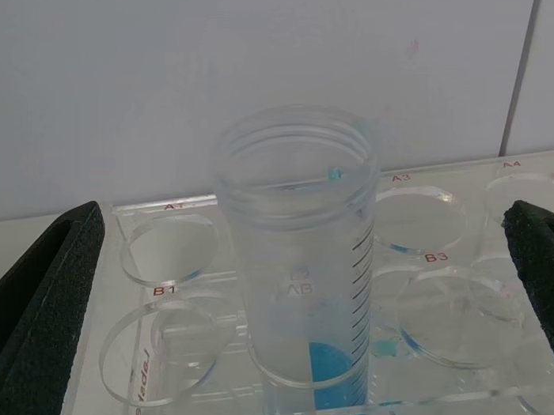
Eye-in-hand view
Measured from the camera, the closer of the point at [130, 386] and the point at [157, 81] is the point at [130, 386].
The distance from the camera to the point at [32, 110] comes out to 25.0 centimetres.
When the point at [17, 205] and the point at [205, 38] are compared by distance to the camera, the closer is the point at [205, 38].
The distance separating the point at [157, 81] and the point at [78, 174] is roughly 7.3 centimetres.
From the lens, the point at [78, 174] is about 27.7 centimetres away.
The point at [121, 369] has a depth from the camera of 21.0 centimetres.
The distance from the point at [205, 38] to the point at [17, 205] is 14.7 centimetres.
